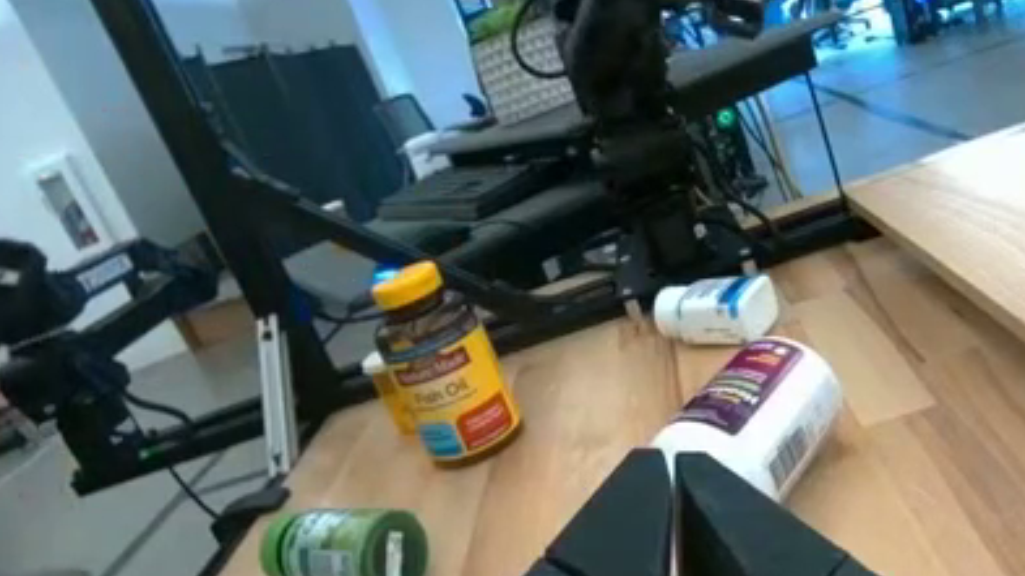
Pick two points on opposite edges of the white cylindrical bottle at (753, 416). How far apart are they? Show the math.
True size ≈ 6.0 cm
Opposite edges: (708, 386), (813, 456)
Size in pixels = √((813 − 708)² + (456 − 386)²) = 126 px
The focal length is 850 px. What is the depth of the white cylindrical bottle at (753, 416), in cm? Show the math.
Depth = focal length × true size / size in pixels = 850 × 6.0 / 126 = 40.5 cm
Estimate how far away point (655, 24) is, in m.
0.592
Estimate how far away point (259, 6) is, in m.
4.372
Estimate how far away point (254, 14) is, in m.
4.378
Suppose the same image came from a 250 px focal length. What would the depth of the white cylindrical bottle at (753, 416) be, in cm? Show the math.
Depth = focal length × true size / size in pixels = 250 × 6.0 / 126 = 11.9 cm
